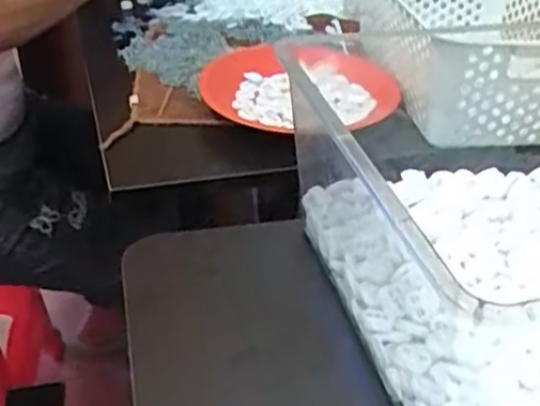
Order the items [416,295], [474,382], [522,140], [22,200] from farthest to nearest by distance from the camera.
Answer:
[22,200] > [522,140] > [416,295] > [474,382]

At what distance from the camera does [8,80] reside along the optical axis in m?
0.982

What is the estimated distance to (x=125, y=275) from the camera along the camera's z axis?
50.0 centimetres

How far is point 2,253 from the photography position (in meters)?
0.898

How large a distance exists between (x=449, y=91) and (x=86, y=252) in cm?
52.0

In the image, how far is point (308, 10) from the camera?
0.980m

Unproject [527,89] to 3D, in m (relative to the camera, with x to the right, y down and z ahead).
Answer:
(0.234, -0.103, 0.631)

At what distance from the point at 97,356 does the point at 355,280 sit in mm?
1120

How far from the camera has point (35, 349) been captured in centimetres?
143.9

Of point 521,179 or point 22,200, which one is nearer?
point 521,179

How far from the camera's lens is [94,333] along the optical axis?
1.456 metres

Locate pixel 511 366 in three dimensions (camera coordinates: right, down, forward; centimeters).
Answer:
(14.1, 9.5, 40.7)

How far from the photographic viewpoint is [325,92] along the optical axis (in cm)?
73.2

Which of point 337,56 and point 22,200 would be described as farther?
point 22,200

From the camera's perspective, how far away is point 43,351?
56.92 inches

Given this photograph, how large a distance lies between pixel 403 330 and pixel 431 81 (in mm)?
289

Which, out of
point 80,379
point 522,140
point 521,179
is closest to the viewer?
point 521,179

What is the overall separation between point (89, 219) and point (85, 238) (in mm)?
27

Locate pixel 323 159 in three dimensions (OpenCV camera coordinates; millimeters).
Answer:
(42, -35, 558)

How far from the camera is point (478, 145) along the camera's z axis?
2.165 feet

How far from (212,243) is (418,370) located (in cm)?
18.5

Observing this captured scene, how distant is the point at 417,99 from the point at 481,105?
6.9 cm

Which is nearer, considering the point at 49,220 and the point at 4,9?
the point at 4,9
